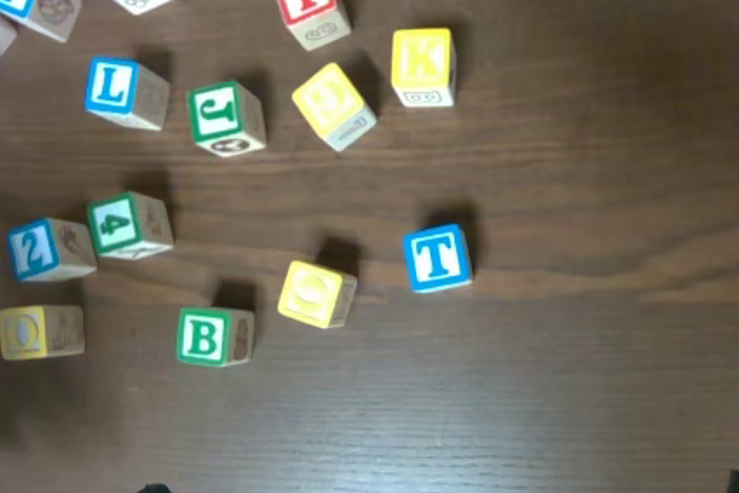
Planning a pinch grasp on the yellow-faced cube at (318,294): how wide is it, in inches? 1.5 inches
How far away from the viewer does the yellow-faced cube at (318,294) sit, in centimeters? 29.9 centimeters
